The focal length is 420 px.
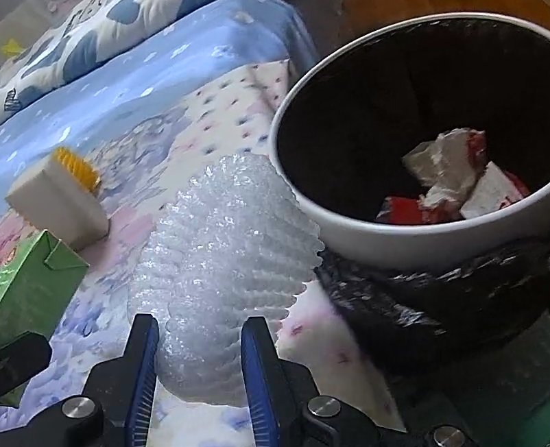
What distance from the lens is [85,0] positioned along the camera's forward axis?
53.43 inches

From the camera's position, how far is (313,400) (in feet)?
0.265

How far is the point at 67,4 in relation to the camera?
5.219ft

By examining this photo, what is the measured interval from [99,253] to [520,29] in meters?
0.355

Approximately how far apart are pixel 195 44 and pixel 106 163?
368mm

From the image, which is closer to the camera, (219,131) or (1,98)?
(219,131)

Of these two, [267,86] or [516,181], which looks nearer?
[516,181]

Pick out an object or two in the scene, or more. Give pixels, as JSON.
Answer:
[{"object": "white foam mesh fruit sleeve", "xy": [221, 269]}, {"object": "black-lined white bin", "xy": [448, 221]}]

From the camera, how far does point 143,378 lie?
88 millimetres

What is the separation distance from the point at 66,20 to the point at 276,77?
1.388 m

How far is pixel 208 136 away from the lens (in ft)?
1.176

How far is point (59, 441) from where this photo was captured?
59mm

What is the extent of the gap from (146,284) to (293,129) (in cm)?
17.8

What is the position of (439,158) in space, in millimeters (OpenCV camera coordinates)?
(124, -47, 296)

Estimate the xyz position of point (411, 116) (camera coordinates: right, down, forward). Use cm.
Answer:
(11.4, -8.6, 32.7)

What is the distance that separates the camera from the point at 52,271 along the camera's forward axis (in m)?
0.182

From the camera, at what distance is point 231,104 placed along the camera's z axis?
38.0cm

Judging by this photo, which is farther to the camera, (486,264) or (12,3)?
(12,3)
